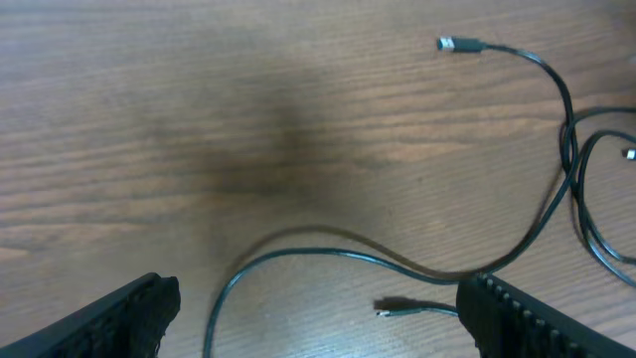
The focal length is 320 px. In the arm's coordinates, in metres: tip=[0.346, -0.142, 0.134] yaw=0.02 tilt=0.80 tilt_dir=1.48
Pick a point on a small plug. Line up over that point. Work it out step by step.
Small plug: at (449, 44)
Where the gripper would land: (297, 293)
Offset right in the image ≈ 0.135 m
Offset up in the image ≈ 0.219 m
Image right, in the arm's axes = (cos(yaw), sin(yaw)) = (cos(0.02), sin(0.02)) = (1.000, 0.020)
Image up, in the arm's axes = (-sin(yaw), cos(yaw)) = (-0.020, 1.000)
Move = offset right × image right + offset up × image up = 0.135 × (1.000, 0.020) + 0.219 × (-0.020, 1.000) = (0.131, 0.222) m
Target = tip + move = (0.346, -0.142) + (0.131, 0.222) = (0.477, 0.080) m
Distance to move = √(0.131² + 0.222²) = 0.258 m
Lined up before the move (within 0.02 m)? 0.258 ≥ 0.02, so no
